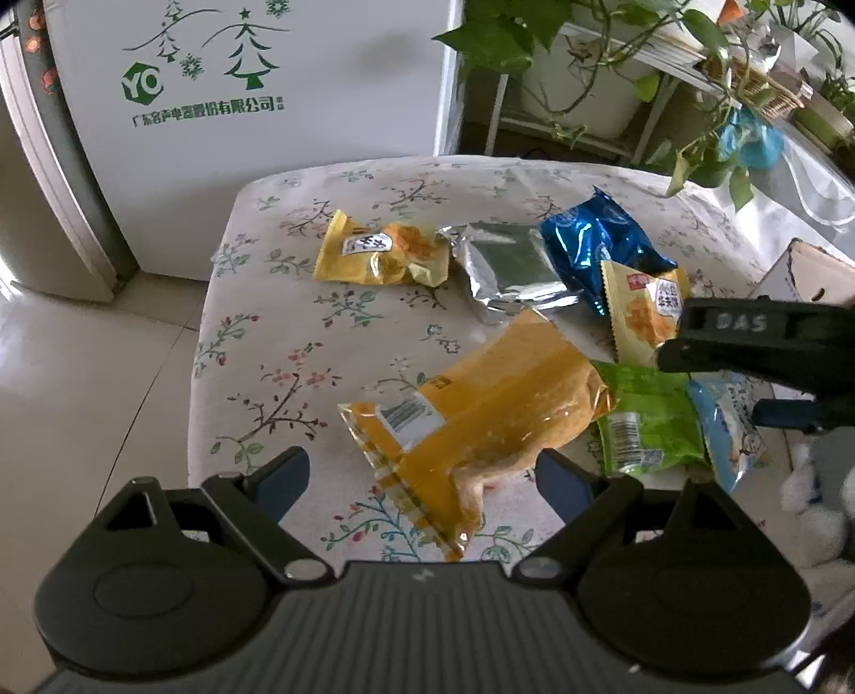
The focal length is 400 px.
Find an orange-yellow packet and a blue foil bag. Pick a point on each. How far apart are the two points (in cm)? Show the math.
Orange-yellow packet: at (396, 254), depth ≈ 22.9 cm
Blue foil bag: at (586, 235), depth ≈ 22.4 cm
Offset in the image plane ≈ 11.8 cm
Depth offset = 22.9 − 22.4 = 0.5 cm
Distance = √(offset in the image plane² + depth offset²) = √(11.8² + 0.5²) = 11.8 cm
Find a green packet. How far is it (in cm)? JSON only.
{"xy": [651, 432], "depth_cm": 18.1}
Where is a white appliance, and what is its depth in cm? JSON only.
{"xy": [191, 100], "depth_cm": 29.4}
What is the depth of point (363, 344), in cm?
21.4
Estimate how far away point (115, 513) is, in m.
0.06
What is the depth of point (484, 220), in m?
0.29
